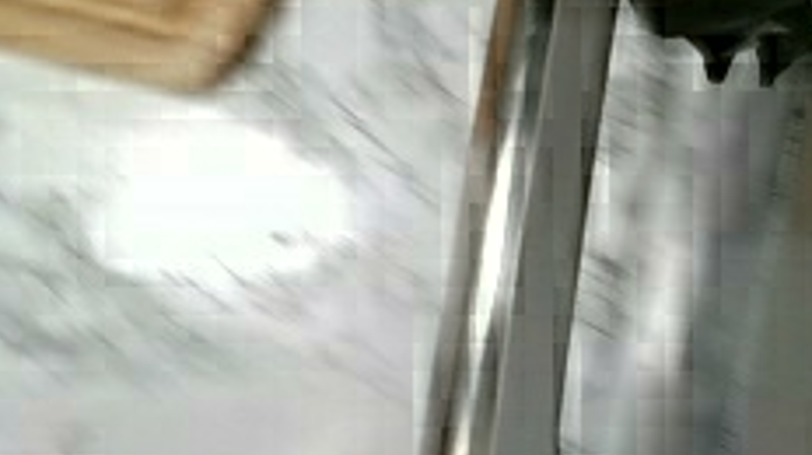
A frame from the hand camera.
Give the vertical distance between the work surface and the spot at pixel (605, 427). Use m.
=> 0.000
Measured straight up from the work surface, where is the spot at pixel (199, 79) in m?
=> 0.017
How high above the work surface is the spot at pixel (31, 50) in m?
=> 0.019
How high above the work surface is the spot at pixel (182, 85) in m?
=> 0.017
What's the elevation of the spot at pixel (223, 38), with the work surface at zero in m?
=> 0.019
